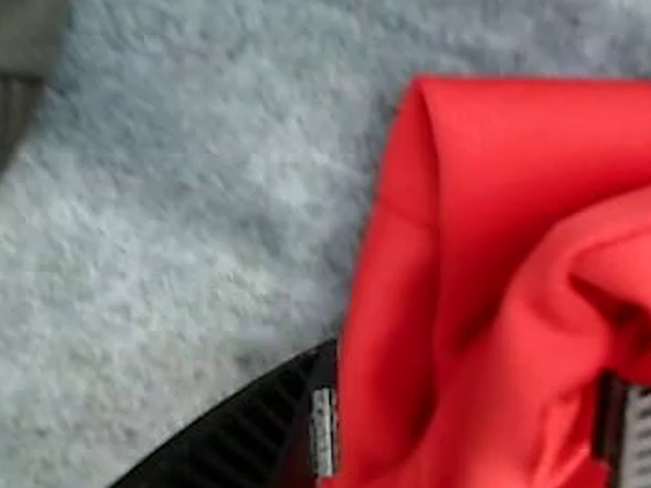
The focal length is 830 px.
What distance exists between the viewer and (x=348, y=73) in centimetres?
11.7

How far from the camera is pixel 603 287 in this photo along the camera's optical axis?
0.359 feet

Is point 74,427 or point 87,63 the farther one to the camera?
point 74,427

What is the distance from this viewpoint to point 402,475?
5.07 inches

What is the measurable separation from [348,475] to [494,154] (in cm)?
5.8

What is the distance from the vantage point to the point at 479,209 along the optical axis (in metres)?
0.11

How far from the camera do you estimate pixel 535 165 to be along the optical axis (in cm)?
10.8

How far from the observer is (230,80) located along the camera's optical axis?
0.12 metres

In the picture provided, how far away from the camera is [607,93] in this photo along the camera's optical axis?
0.11 meters

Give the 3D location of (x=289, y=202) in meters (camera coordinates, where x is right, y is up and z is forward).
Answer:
(-0.005, 0.006, 0.128)

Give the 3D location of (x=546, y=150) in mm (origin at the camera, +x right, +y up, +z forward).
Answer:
(29, 12, 107)

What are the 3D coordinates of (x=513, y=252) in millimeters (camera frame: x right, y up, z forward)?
(26, -1, 114)

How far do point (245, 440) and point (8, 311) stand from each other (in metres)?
0.06

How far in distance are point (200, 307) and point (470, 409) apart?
0.05 meters

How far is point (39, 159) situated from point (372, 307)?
54 mm

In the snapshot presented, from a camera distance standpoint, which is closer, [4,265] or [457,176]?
[457,176]

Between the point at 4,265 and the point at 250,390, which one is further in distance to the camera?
the point at 4,265

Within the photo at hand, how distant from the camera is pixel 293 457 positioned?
0.11m

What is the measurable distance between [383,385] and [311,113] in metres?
0.04

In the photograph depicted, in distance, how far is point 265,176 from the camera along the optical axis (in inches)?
4.95
